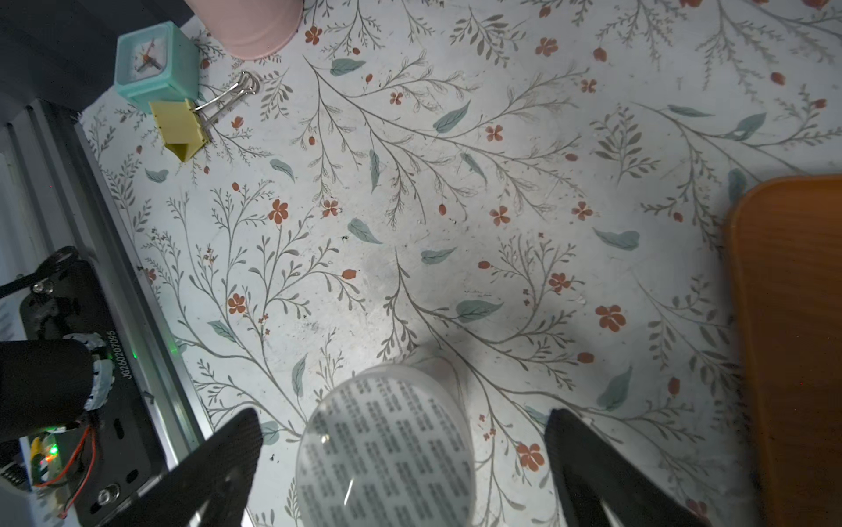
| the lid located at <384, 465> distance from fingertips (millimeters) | 13 |
